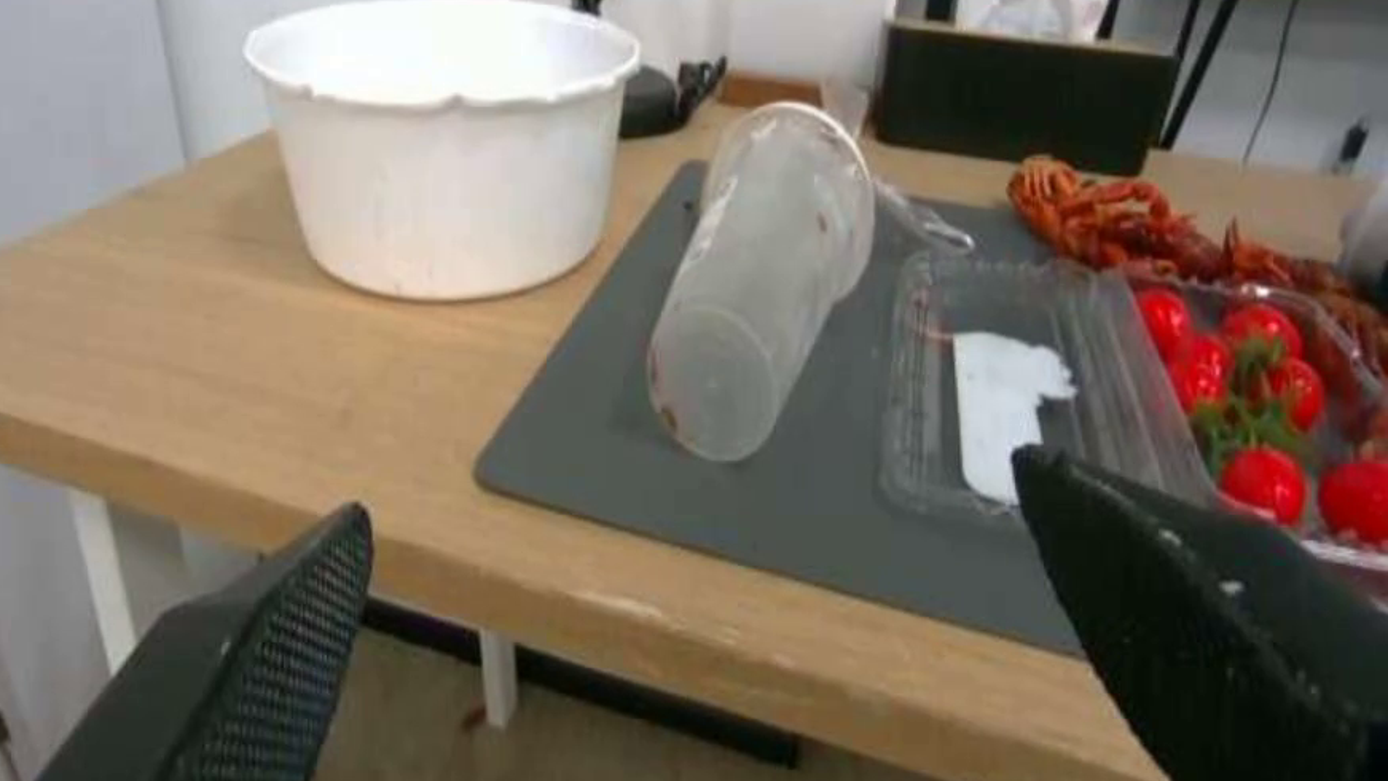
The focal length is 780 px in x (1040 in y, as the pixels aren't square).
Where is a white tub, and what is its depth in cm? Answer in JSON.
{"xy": [439, 137], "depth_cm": 37.6}
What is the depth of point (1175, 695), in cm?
8.5
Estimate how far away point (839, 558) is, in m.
0.29
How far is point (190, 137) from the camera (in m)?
1.08
